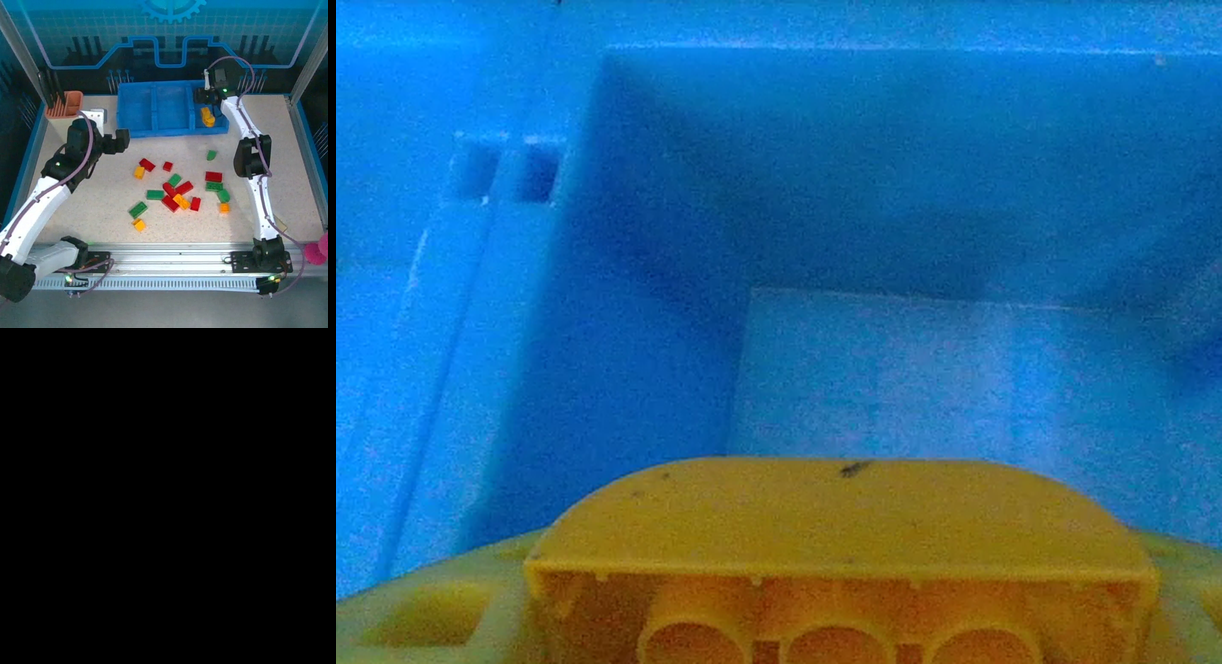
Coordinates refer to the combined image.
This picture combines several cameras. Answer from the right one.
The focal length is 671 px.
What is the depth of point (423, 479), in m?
0.09
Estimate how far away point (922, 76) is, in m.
0.12
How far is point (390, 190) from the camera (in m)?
0.19
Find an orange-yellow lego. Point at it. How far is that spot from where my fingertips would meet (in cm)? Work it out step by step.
Where the fingertips would meet: at (839, 554), depth ~ 9.3 cm
Orange-yellow lego: at (844, 531), depth ~ 6.9 cm
Forward = object depth - fingertip depth = 6.9 - 9.3 = -2.4 cm
Right of the fingertips ~ 0.0 cm
Down from the fingertips ~ -1.1 cm
Distance = sqrt(forward**2 + right**2 + down**2) = sqrt((-2.4)**2 + 0.0**2 + (-1.1)**2) = 2.6 cm
